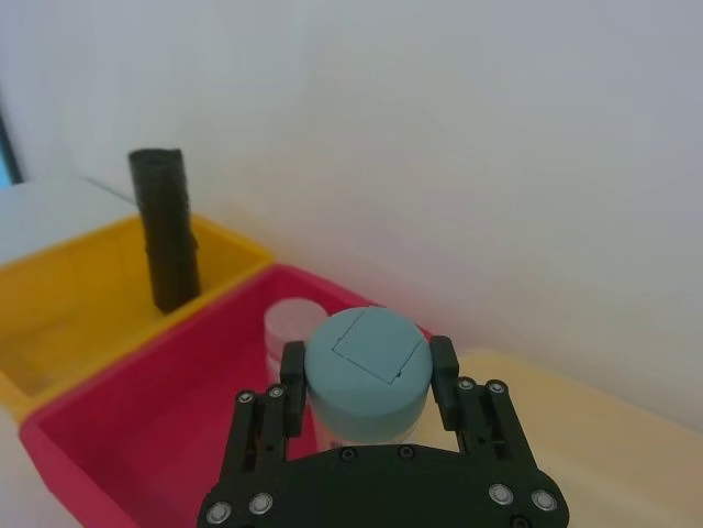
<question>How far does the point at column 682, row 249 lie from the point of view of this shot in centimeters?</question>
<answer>26.7</answer>
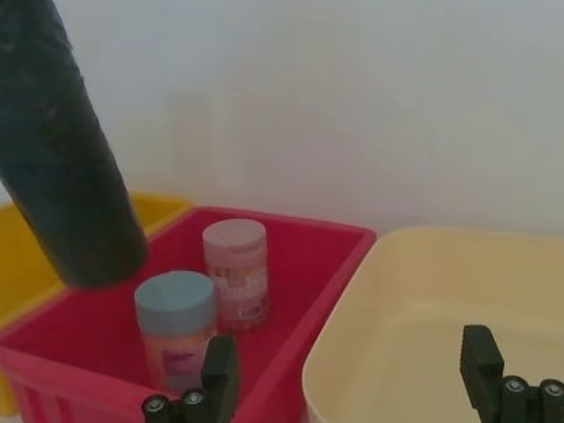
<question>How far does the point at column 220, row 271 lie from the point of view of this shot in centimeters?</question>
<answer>40.8</answer>
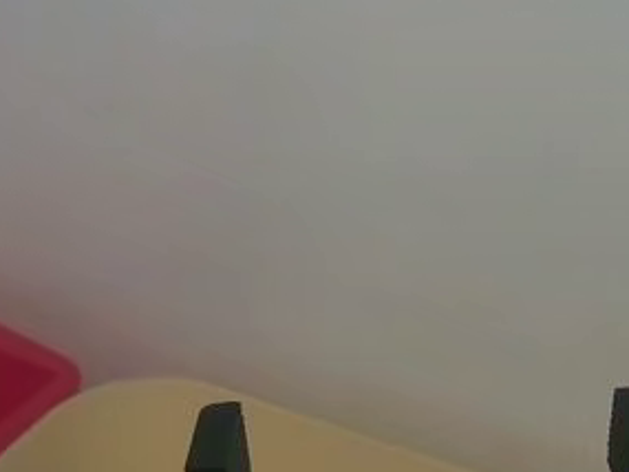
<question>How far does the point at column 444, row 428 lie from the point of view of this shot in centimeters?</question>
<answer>39.0</answer>
